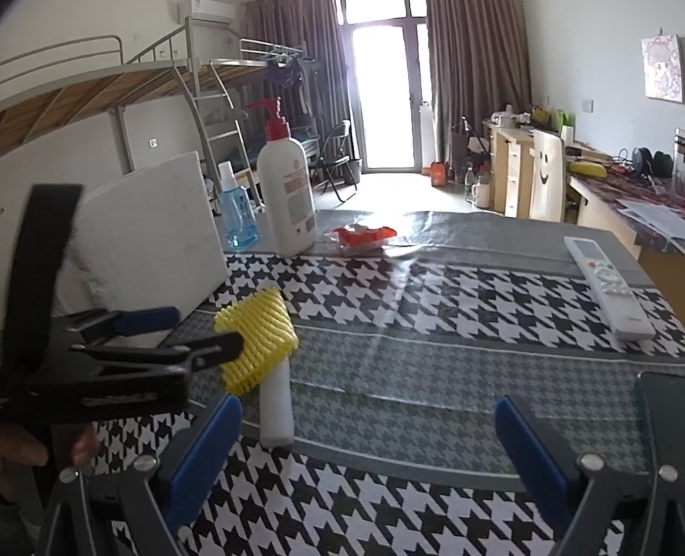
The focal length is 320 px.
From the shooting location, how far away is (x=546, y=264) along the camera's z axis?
0.311m

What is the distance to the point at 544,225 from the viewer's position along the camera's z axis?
15.64 inches

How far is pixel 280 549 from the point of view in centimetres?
11.7

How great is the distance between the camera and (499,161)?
7.047 ft

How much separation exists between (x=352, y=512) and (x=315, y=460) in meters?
0.040

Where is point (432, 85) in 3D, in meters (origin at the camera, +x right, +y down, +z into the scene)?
(0.946, -2.182, 2.970)

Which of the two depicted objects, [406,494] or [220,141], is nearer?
[406,494]

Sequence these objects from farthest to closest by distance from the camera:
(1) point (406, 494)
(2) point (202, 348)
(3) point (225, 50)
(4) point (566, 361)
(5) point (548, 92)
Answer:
(3) point (225, 50) → (5) point (548, 92) → (4) point (566, 361) → (2) point (202, 348) → (1) point (406, 494)

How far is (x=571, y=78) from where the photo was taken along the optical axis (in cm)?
148.8

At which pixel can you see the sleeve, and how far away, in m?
(255, 339), 0.233 m

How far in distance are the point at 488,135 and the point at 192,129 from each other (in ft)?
9.965

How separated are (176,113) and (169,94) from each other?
250 millimetres

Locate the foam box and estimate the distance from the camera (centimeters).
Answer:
(149, 232), 25.9 centimeters

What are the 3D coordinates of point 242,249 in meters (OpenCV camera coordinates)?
(-0.146, -0.043, 0.448)

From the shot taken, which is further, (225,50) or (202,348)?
(225,50)

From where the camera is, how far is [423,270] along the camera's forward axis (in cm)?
33.2

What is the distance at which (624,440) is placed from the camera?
0.122m

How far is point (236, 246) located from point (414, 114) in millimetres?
3631

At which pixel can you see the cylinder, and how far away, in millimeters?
(277, 408), 191 millimeters

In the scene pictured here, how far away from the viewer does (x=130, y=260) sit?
9.52 inches
